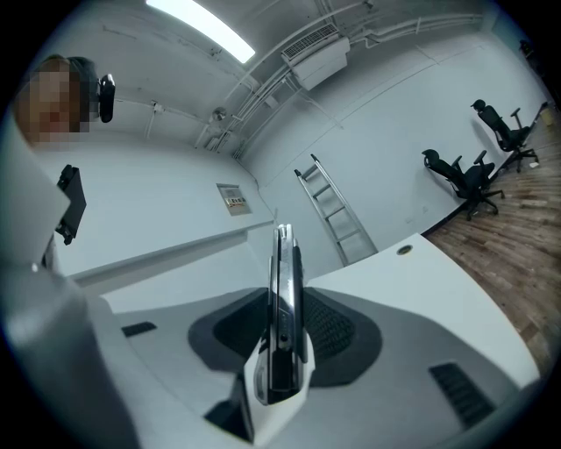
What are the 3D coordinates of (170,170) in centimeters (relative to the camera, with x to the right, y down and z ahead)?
(-135.3, -61.2, 122.2)

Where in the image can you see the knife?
(282, 263)

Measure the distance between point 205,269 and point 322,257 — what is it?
168.7cm

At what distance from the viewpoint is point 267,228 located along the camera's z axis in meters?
2.201

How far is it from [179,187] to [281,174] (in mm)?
1597

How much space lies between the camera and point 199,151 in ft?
5.833

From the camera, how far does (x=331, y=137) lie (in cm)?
178.5

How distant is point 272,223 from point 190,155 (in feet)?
5.616

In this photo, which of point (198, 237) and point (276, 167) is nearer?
point (198, 237)

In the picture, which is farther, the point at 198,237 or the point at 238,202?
the point at 238,202

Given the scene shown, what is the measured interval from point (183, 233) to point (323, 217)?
1666 millimetres

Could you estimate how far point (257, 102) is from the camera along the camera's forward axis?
5.500 feet

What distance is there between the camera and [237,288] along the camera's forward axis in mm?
1358

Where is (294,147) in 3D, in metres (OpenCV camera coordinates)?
(0.176, -1.272, 2.083)

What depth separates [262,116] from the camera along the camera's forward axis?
2.174 meters

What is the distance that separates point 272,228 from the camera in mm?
2276

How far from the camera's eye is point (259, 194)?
2.451 m

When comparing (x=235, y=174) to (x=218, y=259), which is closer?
(x=218, y=259)
